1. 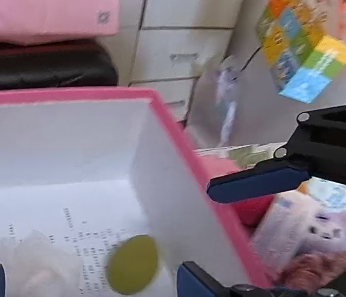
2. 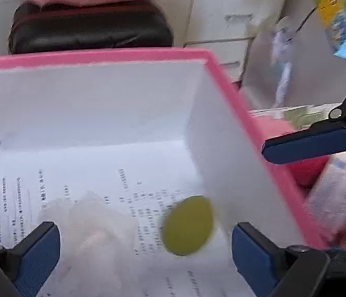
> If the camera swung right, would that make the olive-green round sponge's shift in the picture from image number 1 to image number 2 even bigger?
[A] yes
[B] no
[B] no
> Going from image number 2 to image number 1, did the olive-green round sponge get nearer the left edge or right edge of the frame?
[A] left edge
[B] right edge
[A] left edge
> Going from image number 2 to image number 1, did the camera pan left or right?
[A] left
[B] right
[B] right
